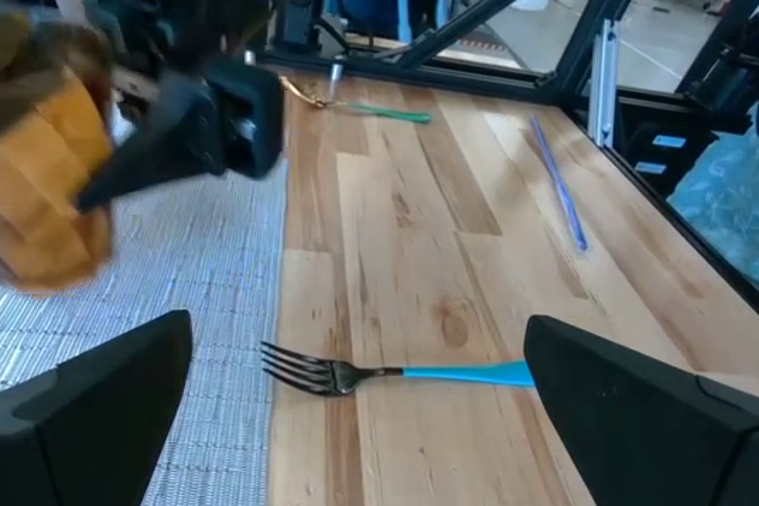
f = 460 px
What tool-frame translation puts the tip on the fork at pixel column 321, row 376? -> 1.4 centimetres left, 8.5 centimetres down, 10.9 centimetres forward
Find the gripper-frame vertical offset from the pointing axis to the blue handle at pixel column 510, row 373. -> 9.6 centimetres down
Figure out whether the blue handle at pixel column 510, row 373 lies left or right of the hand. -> right
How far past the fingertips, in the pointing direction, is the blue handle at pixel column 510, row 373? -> about 12.8 centimetres
